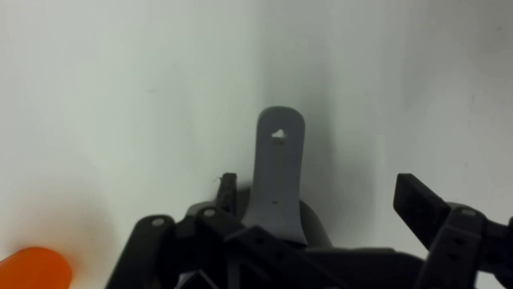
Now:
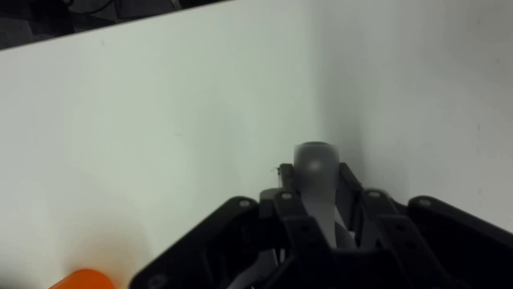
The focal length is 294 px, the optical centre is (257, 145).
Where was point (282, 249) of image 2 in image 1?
on the gripper
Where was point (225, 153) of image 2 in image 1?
[204, 121]
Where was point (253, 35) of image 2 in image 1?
out of view
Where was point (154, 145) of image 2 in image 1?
[121, 107]
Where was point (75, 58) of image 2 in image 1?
out of view
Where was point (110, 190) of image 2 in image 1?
[65, 157]
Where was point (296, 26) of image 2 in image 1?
out of view
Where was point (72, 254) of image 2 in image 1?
[18, 230]
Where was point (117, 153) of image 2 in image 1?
[75, 115]
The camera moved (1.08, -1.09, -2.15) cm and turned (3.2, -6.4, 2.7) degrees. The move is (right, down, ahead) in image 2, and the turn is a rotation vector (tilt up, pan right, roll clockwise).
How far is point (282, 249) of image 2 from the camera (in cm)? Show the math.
Same point in image 1: it moves with the camera, so can't triangulate
Depth ≈ 10.4 cm
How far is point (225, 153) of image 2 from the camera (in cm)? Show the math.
Same point in image 1: (204, 121)
Lens distortion: small
Corrected for the turn = (204, 121) rotated by (-3.2, 6.4, -2.7) degrees = (237, 139)
Disparity in y = 139 - 153 = -14 px
Pixels from centre = 139 - 145 = -6 px
Depth = (focal length · move down - pixels from centre · move ahead) / disparity = (294 · (-1.09) - (-6) · (-2.15)) / (-14) = (-320.46 - 12.9) / (-14) = -333.36 / (-14) = 23.8 cm
